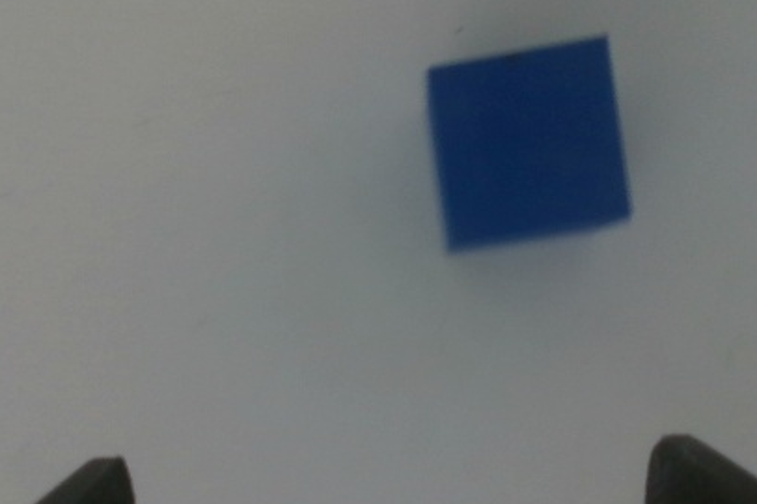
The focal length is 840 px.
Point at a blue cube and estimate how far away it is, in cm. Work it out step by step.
Location: (530, 142)
Opposite edges: (436, 160), (619, 129)
Span in pixels = √((619 - 436)² + (160 - 129)²) = 186 px
Real span ≈ 4.9 cm
Distance from the camera = focal length × real span / span in pixels = 840 × 4.9 / 186 = 22.1 cm
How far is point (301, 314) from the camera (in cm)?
27.9
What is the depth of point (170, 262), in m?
0.28
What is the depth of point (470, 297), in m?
0.28
